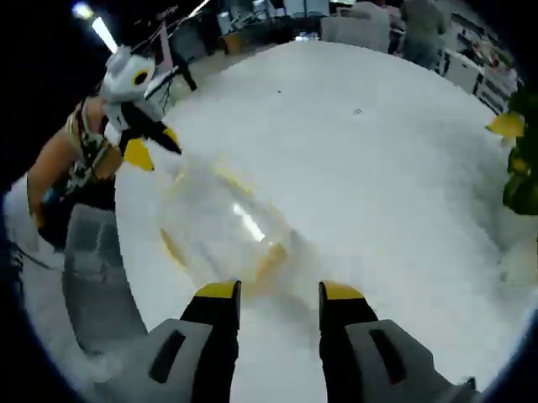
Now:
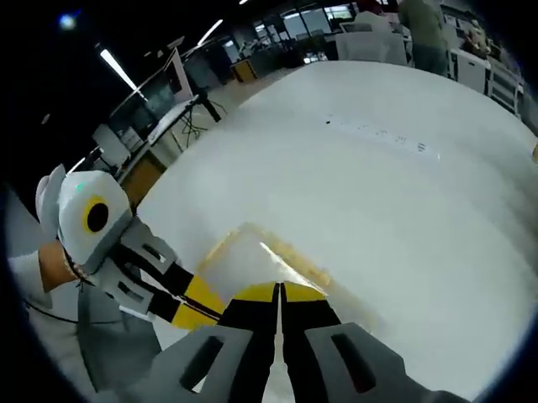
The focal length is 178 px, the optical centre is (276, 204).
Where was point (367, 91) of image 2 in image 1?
[329, 68]
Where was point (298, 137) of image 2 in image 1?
[253, 103]
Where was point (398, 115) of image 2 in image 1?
[348, 89]
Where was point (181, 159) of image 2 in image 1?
hidden
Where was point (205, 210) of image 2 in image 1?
[171, 161]
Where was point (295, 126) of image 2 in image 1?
[254, 95]
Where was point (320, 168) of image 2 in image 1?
[263, 126]
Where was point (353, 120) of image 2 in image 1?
[304, 91]
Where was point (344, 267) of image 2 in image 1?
[263, 198]
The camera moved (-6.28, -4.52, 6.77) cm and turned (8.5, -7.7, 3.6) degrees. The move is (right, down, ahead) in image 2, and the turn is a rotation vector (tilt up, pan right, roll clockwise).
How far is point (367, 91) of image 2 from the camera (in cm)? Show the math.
In image 1: (329, 68)
Lens distortion: too large to triangulate
Depth ≈ 39.3 cm
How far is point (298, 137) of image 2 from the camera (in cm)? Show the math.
In image 1: (253, 103)
Lens distortion: too large to triangulate
Depth ≈ 36.9 cm
